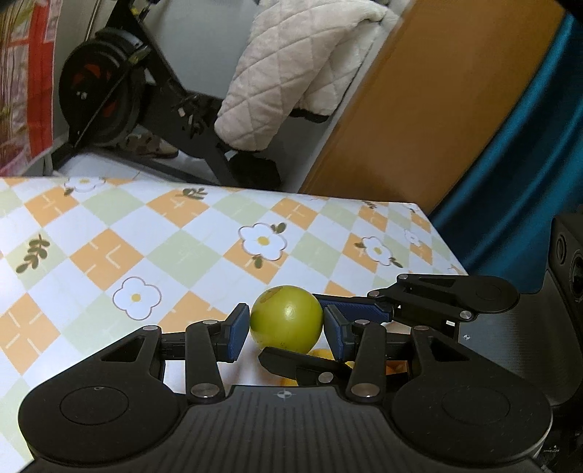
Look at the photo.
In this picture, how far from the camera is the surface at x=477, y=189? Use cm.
51.8
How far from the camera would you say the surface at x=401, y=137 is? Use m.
0.500
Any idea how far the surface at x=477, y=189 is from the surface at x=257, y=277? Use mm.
568
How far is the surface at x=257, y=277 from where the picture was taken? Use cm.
27.3
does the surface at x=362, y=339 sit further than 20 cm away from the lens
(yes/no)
no
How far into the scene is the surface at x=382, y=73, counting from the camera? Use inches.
16.4
